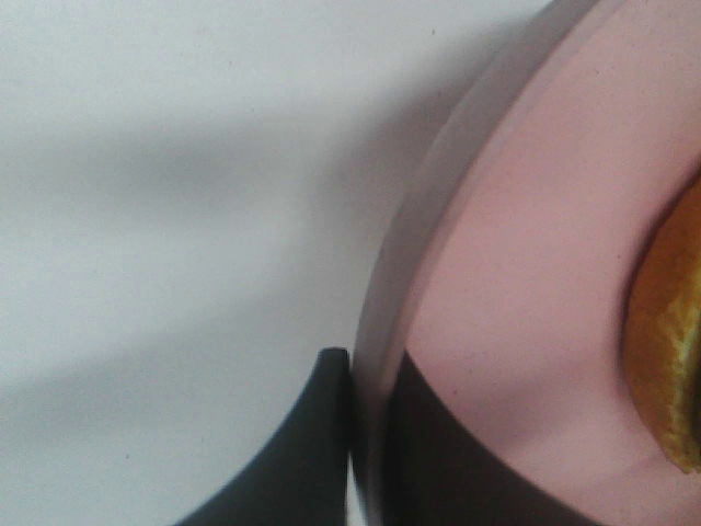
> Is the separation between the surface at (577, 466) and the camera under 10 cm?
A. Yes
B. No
B.
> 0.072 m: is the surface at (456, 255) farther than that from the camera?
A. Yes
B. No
A.
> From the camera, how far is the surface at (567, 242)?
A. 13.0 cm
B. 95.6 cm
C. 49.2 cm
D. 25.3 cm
A.
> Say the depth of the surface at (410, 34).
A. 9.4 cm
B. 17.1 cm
B.
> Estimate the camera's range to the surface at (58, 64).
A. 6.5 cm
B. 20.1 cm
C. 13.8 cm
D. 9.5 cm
C.
